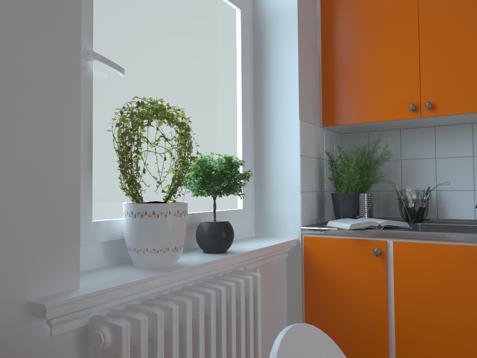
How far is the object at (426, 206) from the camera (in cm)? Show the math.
Edge pixels: (429, 194), (421, 222)
Real size: about 16.2 cm
Apparent size = sqrt((429 - 421)^2 + (222 - 194)^2) = 29 px
Focal length: about 410 px
Depth = focal length * real size / apparent size = 410 * 16.2 / 29 = 229.0 cm
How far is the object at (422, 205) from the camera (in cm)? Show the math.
Edge pixels: (422, 192), (419, 222)
Real size: about 17.1 cm
Apparent size = sqrt((422 - 419)^2 + (222 - 192)^2) = 30 px
Depth = focal length * real size / apparent size = 410 * 17.1 / 30 = 233.7 cm
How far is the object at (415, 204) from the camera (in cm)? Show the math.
Edge pixels: (413, 187), (413, 222)
Real size: about 20.0 cm
Apparent size = 222 - 187 = 35 px
Depth = focal length * real size / apparent size = 410 * 20.0 / 35 = 234.3 cm
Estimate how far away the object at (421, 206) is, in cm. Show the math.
Edge pixels: (421, 193), (420, 222)
Real size: about 16.1 cm
Apparent size = sqrt((421 - 420)^2 + (222 - 193)^2) = 29 px
Depth = focal length * real size / apparent size = 410 * 16.1 / 29 = 227.6 cm
